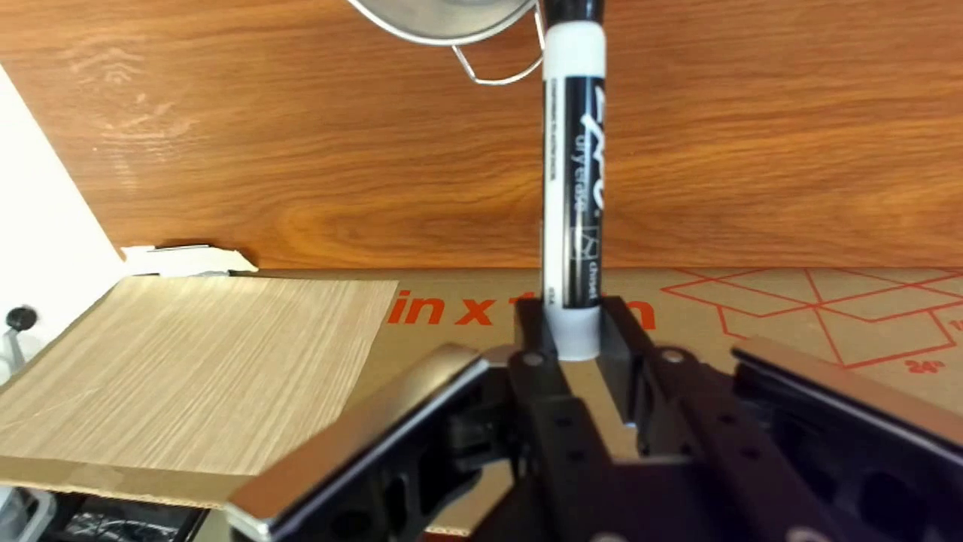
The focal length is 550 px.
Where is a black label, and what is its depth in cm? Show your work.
Location: (583, 87)
Endpoints: (583, 306), (584, 77)
Span in the image = √((584 − 583)² + (306 − 77)²) = 229 px
Real span ≈ 6.3 cm
Depth = focal length × real span / span in the image = 550 × 6.3 / 229 = 15.1 cm
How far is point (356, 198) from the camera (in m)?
0.34
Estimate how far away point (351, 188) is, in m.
0.34
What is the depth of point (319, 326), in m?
0.34
